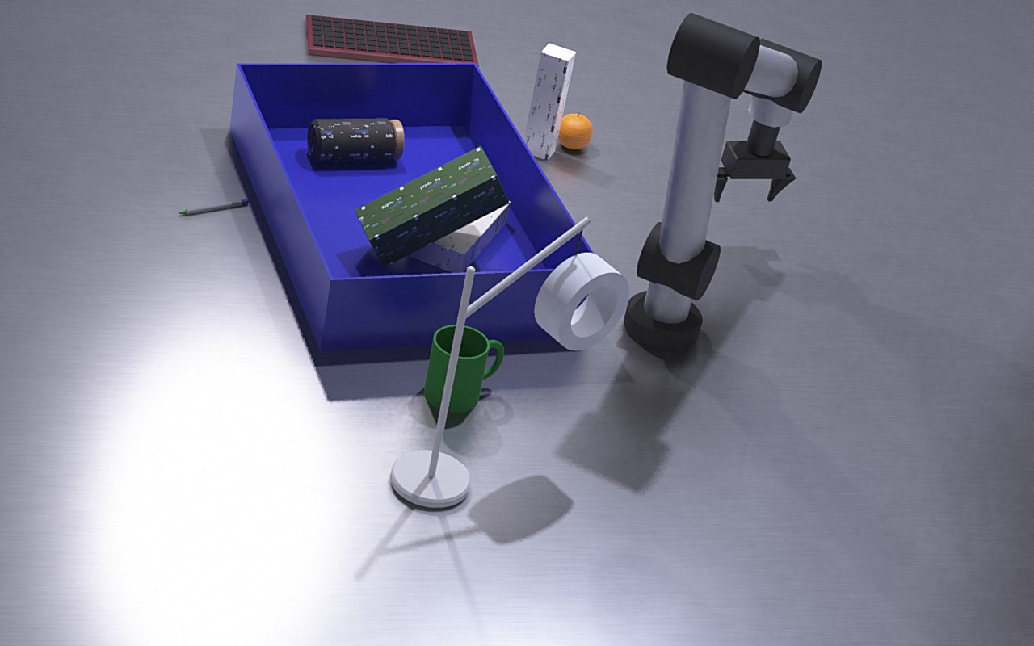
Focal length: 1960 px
### i need the depth for the mug at pixel <465, 369>
[m] Leave out the unit.
2.61

### In this image, is the box at pixel <548, 100> over 8 metres away from the camera? (Y/N)
N

### Along the viewing direction, how far away is the point at <146, 369>? [m] Leave out the unit.
2.61

### distance from the jar at pixel <355, 140> to the point at <881, 510>? [m] Leave out the unit.
1.02

### Is the distance from the camera to the point at <446, 333> smaller than the distance from the camera to the jar at pixel <355, 140>? (Y/N)
Y

